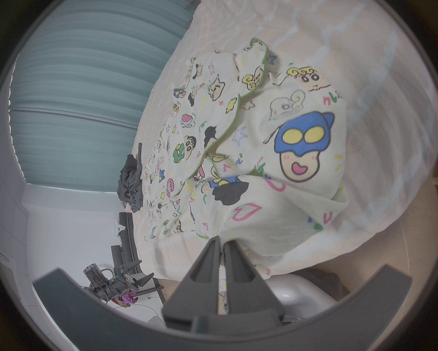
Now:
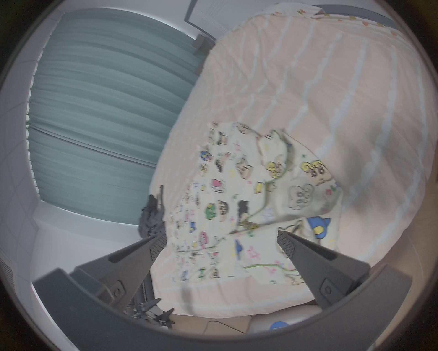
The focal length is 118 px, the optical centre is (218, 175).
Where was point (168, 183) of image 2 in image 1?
[146, 139]
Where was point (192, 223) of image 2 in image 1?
[162, 171]
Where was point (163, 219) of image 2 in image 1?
[141, 177]
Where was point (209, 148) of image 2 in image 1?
[185, 87]
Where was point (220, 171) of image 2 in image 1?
[192, 104]
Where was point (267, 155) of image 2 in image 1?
[245, 68]
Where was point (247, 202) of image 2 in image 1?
[216, 127]
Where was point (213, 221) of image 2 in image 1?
[180, 163]
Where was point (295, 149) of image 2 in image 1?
[280, 59]
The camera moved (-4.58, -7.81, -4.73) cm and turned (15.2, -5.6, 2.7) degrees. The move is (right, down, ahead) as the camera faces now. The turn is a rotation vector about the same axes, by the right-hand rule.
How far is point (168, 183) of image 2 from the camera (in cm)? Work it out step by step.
In image 1: (146, 139)
Lens distortion: too large to triangulate
Estimated depth ≈ 77.4 cm
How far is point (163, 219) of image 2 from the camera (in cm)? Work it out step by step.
In image 1: (141, 177)
Lens distortion: too large to triangulate
Estimated depth ≈ 70.7 cm
